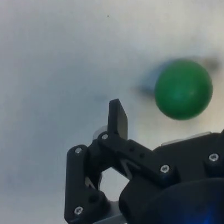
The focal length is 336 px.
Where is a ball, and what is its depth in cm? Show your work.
Pixel: (183, 90)
Edge pixels: (170, 117), (197, 63)
Apparent size = √((197 - 170)² + (117 - 63)²) = 60 px
Real size ≈ 4.3 cm
Depth = focal length × real size / apparent size = 336 × 4.3 / 60 = 24.1 cm
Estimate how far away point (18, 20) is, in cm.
23.4
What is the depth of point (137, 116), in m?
0.295
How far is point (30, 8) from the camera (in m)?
0.228
